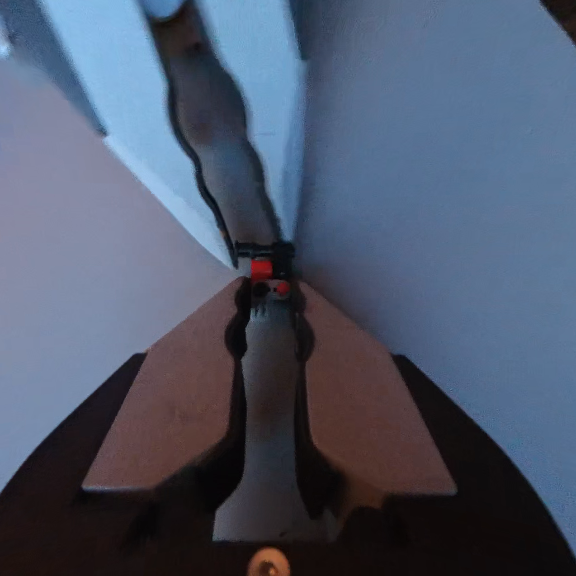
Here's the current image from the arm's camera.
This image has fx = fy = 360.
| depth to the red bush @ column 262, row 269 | 0.140 metres. |
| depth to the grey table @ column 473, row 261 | 0.151 metres. |
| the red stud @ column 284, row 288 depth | 0.138 metres. |
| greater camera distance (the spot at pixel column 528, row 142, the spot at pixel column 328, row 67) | The spot at pixel column 328, row 67. |
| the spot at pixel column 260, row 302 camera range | 0.141 metres. |
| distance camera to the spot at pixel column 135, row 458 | 0.065 metres. |
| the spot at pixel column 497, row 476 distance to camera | 0.065 metres. |
